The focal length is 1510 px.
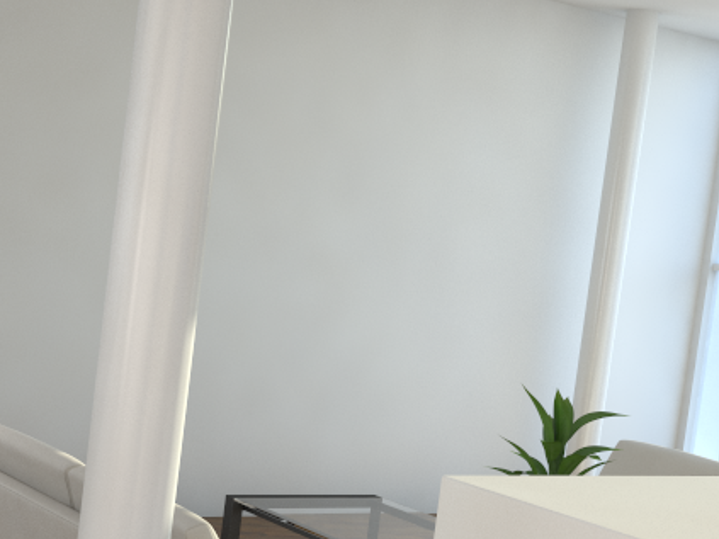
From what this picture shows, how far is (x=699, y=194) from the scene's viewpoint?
7.83 metres

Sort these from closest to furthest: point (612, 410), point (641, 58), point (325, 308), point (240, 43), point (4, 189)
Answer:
1. point (4, 189)
2. point (240, 43)
3. point (325, 308)
4. point (641, 58)
5. point (612, 410)

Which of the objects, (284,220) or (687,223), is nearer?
(284,220)

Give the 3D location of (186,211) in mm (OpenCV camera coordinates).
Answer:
(-267, -89, 2307)

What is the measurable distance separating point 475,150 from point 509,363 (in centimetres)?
103

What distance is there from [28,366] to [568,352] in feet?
9.38

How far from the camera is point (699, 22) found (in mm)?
7253

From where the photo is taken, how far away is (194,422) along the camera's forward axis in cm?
611

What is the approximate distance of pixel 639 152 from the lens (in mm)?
7098

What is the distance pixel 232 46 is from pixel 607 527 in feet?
12.9

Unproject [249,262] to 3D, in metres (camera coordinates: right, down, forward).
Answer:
(-0.46, -0.03, 6.20)

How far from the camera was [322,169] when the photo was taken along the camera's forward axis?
638 cm

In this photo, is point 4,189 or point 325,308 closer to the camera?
point 4,189

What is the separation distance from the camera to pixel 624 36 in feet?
23.3

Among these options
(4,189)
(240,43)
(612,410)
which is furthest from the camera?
(612,410)

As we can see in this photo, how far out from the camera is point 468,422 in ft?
23.1

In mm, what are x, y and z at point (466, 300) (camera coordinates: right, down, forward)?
(485, 141, 6943)

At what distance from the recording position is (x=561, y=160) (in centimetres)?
722

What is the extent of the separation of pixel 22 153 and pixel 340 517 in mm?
1793

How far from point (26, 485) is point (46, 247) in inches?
66.5

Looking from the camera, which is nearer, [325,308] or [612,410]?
[325,308]

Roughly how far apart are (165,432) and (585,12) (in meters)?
5.28

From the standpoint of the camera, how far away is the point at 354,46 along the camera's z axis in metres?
6.42
